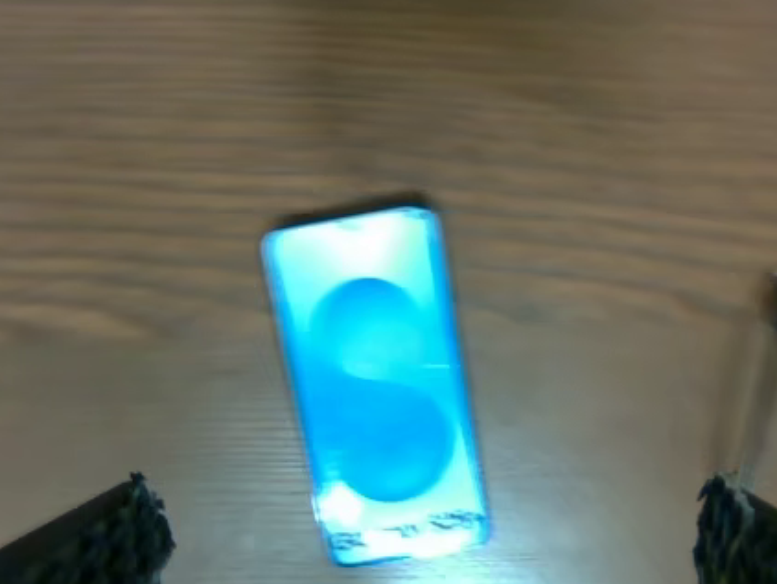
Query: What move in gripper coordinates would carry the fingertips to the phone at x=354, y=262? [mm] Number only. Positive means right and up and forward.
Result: -35, -23, 170
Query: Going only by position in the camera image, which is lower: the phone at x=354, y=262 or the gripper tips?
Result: the gripper tips
